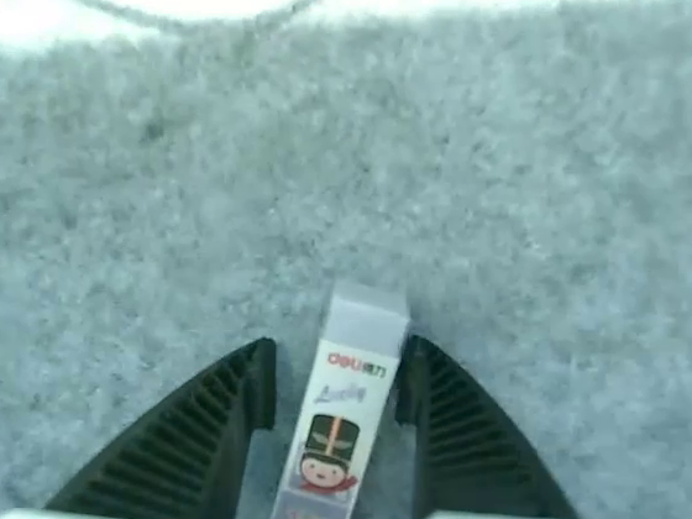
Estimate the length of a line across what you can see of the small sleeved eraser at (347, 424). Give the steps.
Actual size ≈ 1.5 cm
Opposite edges: (301, 412), (376, 432)
Size in the image = √((376 - 301)² + (432 - 412)²) = 78 px
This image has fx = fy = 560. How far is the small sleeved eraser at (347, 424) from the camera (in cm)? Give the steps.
Depth = focal length × actual size / size in the image = 560 × 1.5 / 78 = 10.8 cm
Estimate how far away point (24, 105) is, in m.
0.121
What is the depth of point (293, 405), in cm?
12.9
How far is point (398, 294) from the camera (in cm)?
12.0
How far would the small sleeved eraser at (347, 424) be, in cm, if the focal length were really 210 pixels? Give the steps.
Depth = focal length × actual size / size in the image = 210 × 1.5 / 78 = 4.0 cm
